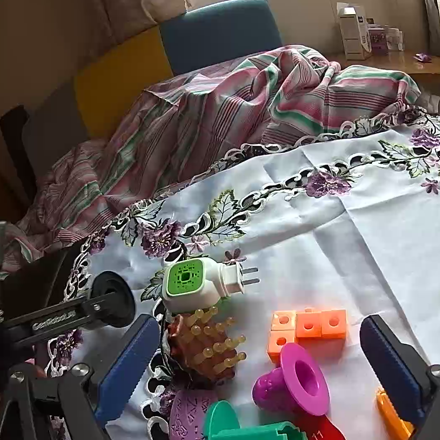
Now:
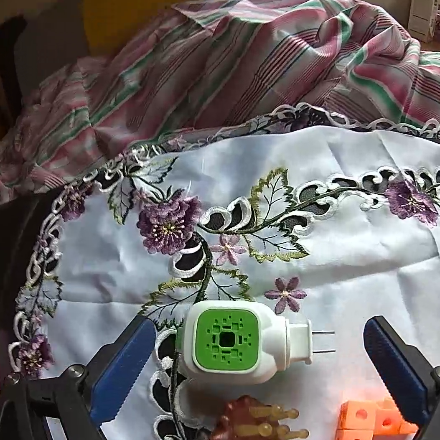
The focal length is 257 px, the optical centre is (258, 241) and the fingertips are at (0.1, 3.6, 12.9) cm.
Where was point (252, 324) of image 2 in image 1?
[199, 266]
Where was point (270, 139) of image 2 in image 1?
[223, 174]
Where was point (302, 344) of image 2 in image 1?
[232, 275]
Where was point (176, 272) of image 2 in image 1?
[166, 263]
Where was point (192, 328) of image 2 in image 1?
[167, 276]
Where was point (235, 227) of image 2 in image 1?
[200, 231]
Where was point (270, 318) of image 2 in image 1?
[211, 262]
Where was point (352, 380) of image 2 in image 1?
[283, 305]
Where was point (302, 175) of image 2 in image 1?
[244, 190]
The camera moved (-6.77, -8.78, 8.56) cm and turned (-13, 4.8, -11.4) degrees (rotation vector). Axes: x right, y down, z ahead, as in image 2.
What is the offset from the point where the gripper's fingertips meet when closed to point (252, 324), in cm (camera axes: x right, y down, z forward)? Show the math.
Same point in image 1: (199, 266)
Lens distortion: small
Corrected for the turn = (199, 266) rotated by (13, -4.8, 11.4) degrees = (177, 193)
Parallax in y = 193 − 324 = -131 px
Pixels from centre = 193 − 241 = -48 px
Depth = (focal length × move down − pixels from centre × move ahead) / parallax = (257 × (-8.78) − (-48) × 8.56) / (-131) = (-2256.46 − (-410.88)) / (-131) = -1845.58 / (-131) = 14.1 cm
Right of the camera ≈ -0.4 cm
Down from the camera ≈ 4.8 cm
From the fingertips = (right, down, depth) − fingertips = (-0.4, 4.8, 14.1) − (0.1, 3.6, 12.9) = (-0.5, 1.2, 1.2) cm
Would closing now pinch that exact spot? maybe
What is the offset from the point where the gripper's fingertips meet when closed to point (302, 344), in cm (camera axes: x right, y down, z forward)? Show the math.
Same point in image 1: (232, 275)
Lens distortion: small
Corrected for the turn = (232, 275) rotated by (13, -4.8, 11.4) degrees = (210, 209)
Parallax in y = 209 − 344 = -135 px
Pixels from centre = 209 − 241 = -32 px
Depth = (focal length × move down − pixels from centre × move ahead) / parallax = (257 × (-8.78) − (-32) × 8.56) / (-135) = (-2256.46 − (-273.92)) / (-135) = -1982.54 / (-135) = 14.7 cm
Right of the camera ≈ 2.7 cm
Down from the camera ≈ 6.4 cm
From the fingertips = (right, down, depth) − fingertips = (2.7, 6.4, 14.7) − (0.1, 3.6, 12.9) = (2.6, 2.8, 1.8) cm
Would closing now pinch that exact spot? no
